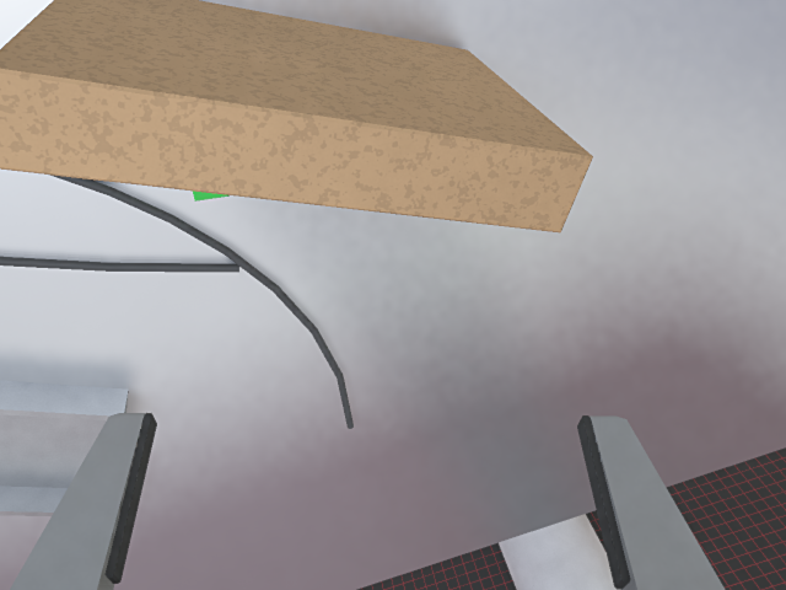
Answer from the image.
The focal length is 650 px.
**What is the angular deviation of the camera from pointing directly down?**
37°

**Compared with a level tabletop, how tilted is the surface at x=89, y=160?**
0°

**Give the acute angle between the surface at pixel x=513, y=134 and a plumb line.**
0°

